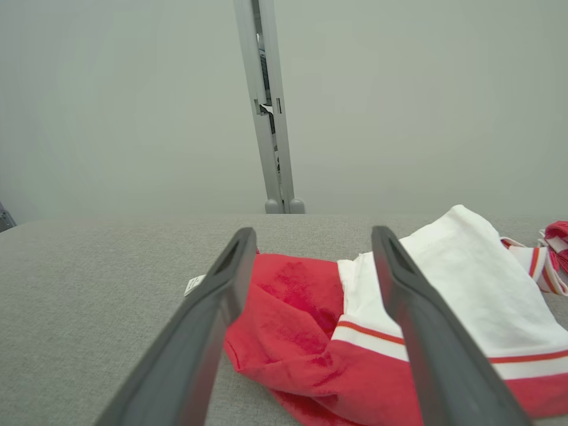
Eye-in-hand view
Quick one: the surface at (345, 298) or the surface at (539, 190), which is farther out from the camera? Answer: The surface at (539, 190).
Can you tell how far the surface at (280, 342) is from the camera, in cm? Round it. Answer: 18 cm.
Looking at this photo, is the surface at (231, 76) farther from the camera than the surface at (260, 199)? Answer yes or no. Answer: No.
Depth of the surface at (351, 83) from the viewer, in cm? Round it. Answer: 63 cm.
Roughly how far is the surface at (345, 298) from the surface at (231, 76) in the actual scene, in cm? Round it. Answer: 63 cm.
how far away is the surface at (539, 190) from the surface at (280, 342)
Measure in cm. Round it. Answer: 77 cm.
